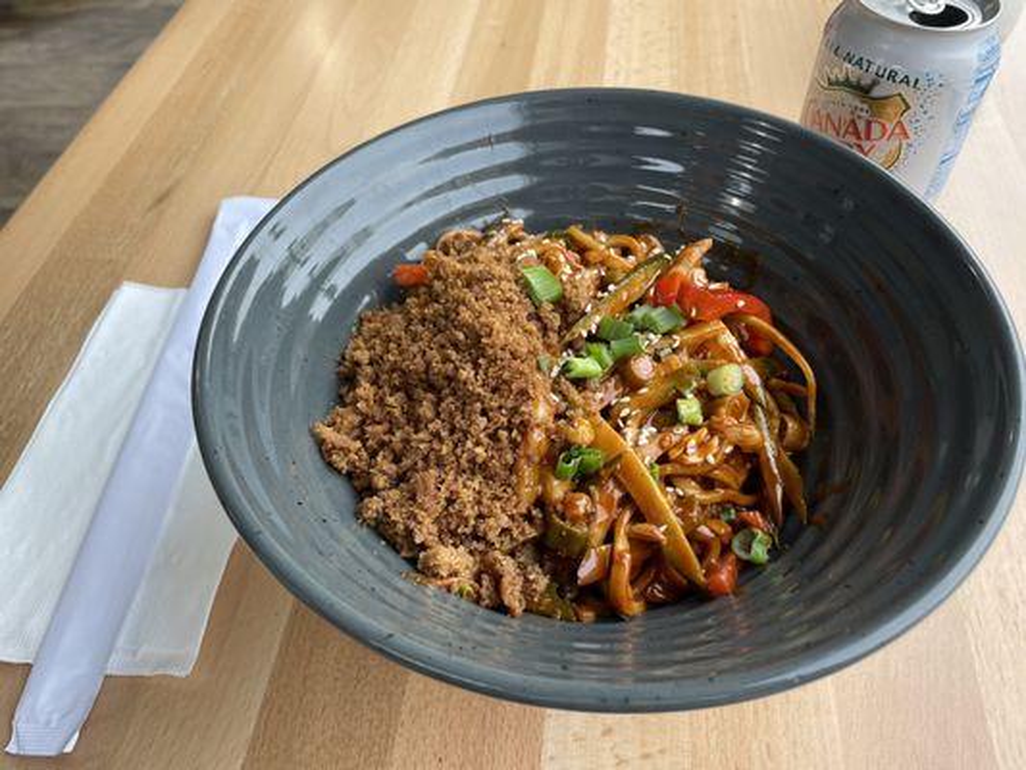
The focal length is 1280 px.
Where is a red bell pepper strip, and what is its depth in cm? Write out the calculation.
Pixel: (713, 305)
Edge pixels: (659, 280), (772, 343)
Size in the image = sqrt((772 - 659)**2 + (343 - 280)**2) = 129 px
Real size ~ 3.6 cm
Depth = focal length * real size / size in the image = 1280 * 3.6 / 129 = 35.7 cm
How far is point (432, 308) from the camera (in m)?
0.337
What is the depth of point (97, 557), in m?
0.335
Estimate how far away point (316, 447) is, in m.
0.322
